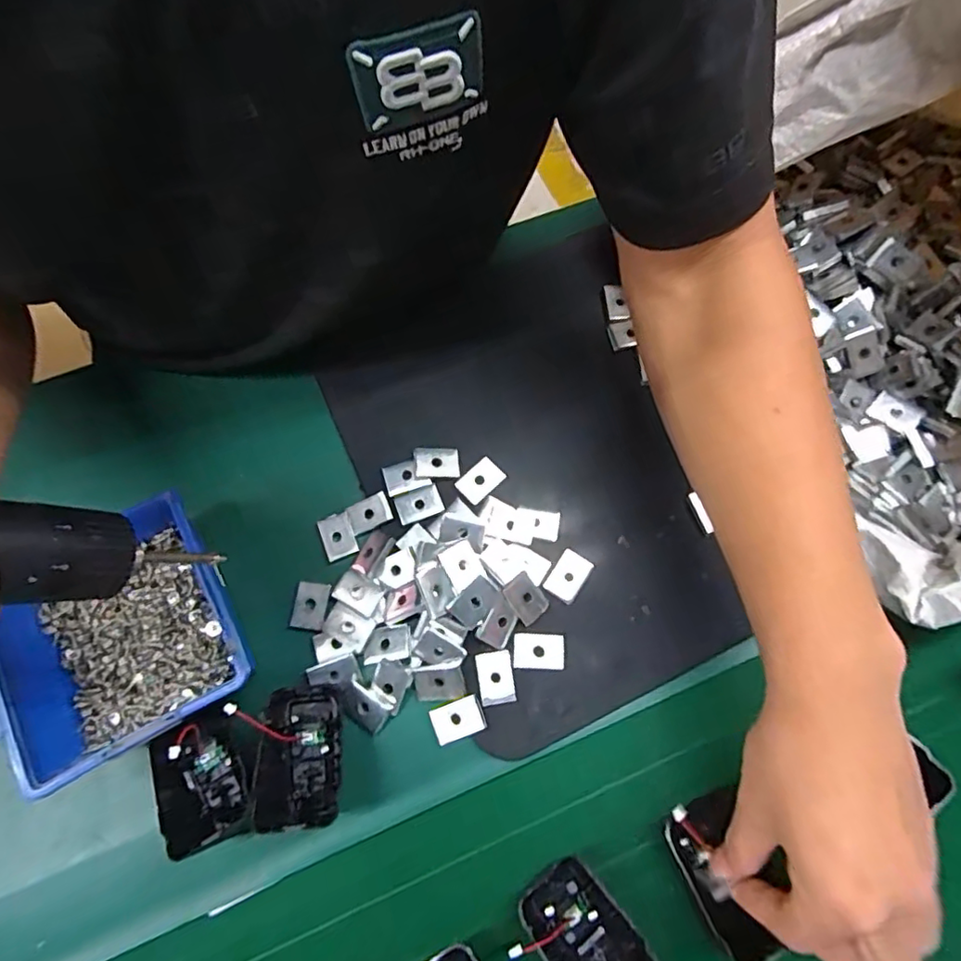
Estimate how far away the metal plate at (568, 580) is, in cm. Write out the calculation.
Edge pixels: (581, 555), (555, 597)
True size: about 2.9 cm
Size in pixels = sqrt((581 - 555)^2 + (597 - 555)^2) = 49 px
Focal length: about 590 px
Depth = focal length * true size / size in pixels = 590 * 2.9 / 49 = 34.9 cm
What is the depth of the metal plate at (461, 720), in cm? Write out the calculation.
Edge pixels: (433, 729), (482, 711)
True size: about 3.0 cm
Size in pixels = sqrt((482 - 433)^2 + (729 - 711)^2) = 52 px
Depth = focal length * true size / size in pixels = 590 * 3.0 / 52 = 34.0 cm
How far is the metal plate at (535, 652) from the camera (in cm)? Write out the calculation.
Edge pixels: (512, 651), (565, 651)
True size: about 3.0 cm
Size in pixels = 565 - 512 = 53 px
Depth = focal length * true size / size in pixels = 590 * 3.0 / 53 = 33.4 cm
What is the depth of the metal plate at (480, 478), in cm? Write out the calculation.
Edge pixels: (463, 497), (496, 465)
True size: about 3.0 cm
Size in pixels = sqrt((496 - 463)^2 + (497 - 465)^2) = 46 px
Depth = focal length * true size / size in pixels = 590 * 3.0 / 46 = 38.5 cm
